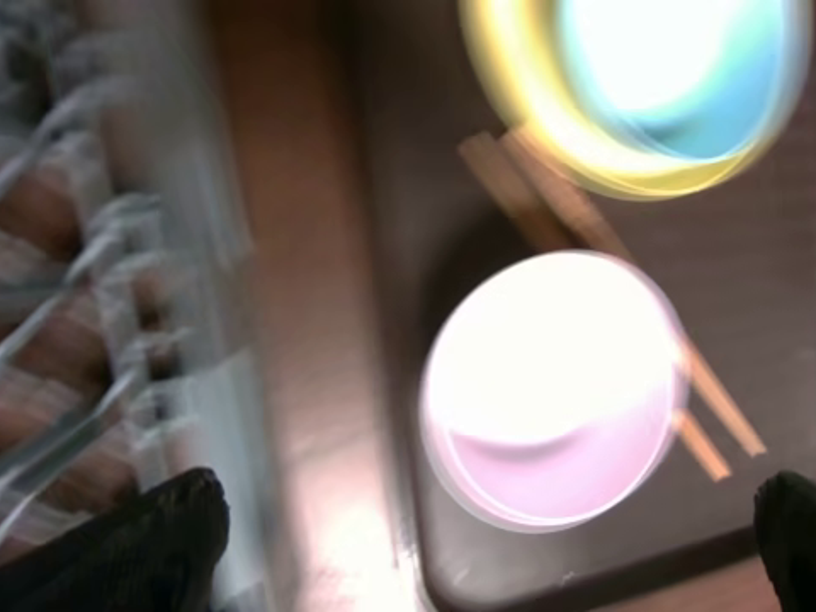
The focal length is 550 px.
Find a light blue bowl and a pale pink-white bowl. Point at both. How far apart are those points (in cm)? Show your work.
Light blue bowl: pixel (682, 67), depth ≈ 29.5 cm
Pale pink-white bowl: pixel (555, 368), depth ≈ 27.6 cm
Offset in the image plane ≈ 17.5 cm
Depth offset = 29.5 - 27.6 = 1.9 cm
Total distance = √(offset in the image plane² + depth offset²) = √(17.5² + 1.9²) = 17.6 cm
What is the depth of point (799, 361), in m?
0.340
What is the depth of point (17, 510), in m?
0.216
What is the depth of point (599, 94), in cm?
28.0
